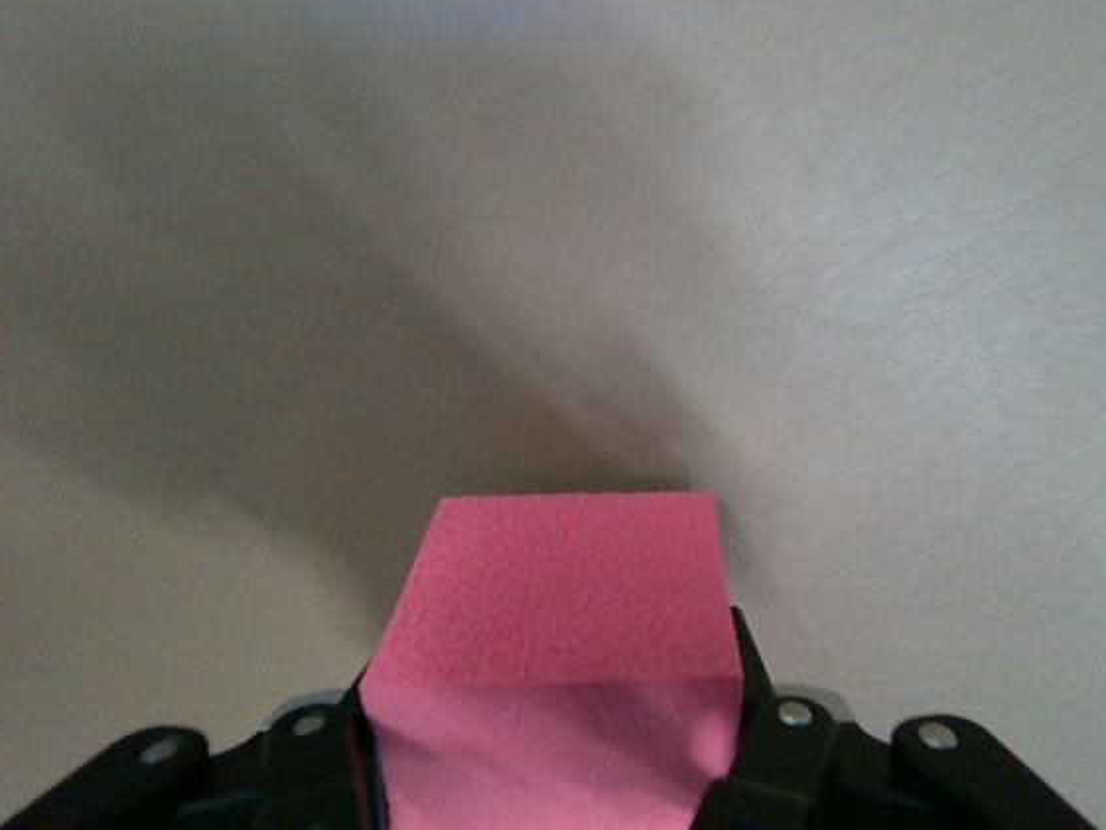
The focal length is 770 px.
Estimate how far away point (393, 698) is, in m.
0.12
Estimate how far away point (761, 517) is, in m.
0.18
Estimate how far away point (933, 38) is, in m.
0.15
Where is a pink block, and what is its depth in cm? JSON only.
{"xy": [551, 687], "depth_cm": 11.3}
